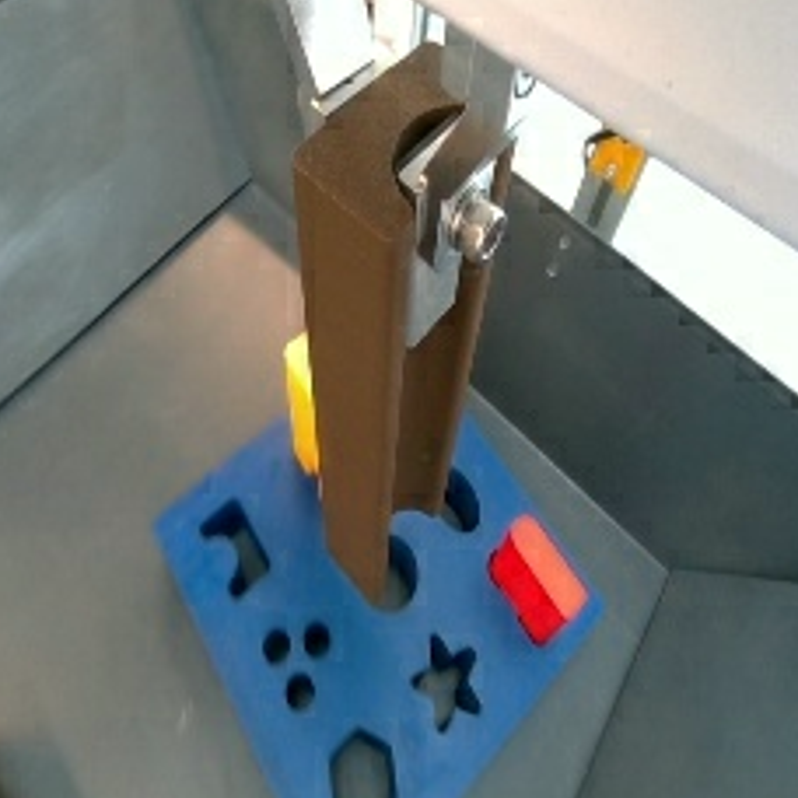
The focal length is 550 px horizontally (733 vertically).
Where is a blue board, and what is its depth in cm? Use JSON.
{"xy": [327, 684], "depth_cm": 34.9}
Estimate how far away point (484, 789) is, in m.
0.373
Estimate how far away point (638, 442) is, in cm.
41.8
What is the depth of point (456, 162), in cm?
11.3
